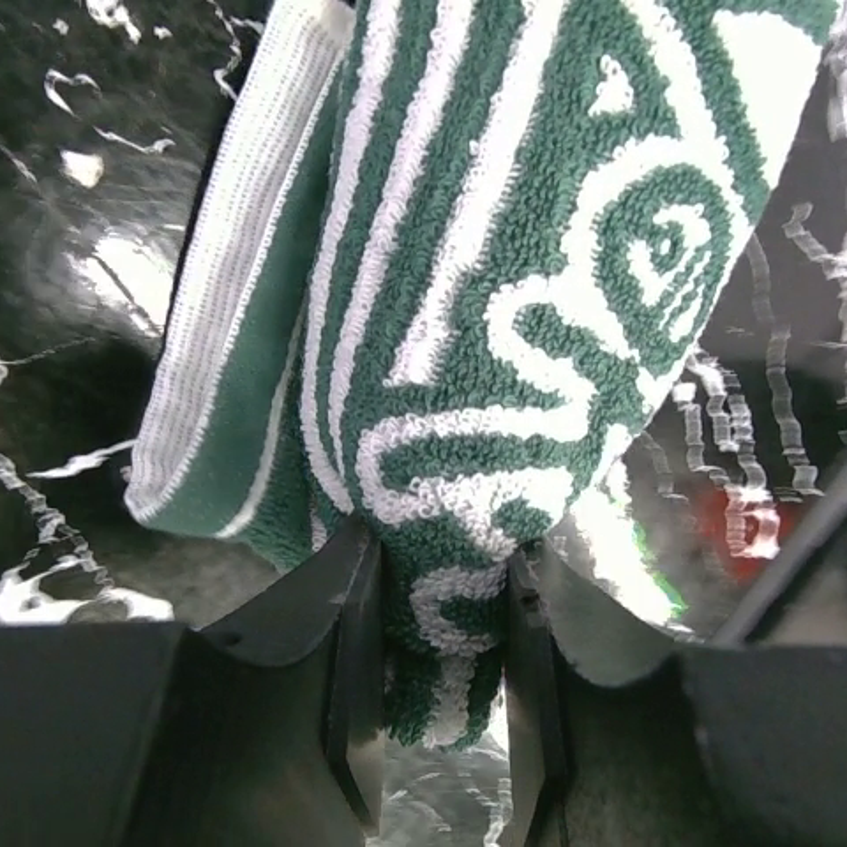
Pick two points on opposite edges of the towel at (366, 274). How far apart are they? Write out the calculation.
Actual span ≈ 10.2 cm
Endpoints: (200, 211), (668, 390)
Span in pixels = √((668 − 200)² + (390 − 211)²) = 501 px
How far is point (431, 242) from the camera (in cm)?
11.0
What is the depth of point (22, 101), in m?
0.125
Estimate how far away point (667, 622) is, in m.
0.267
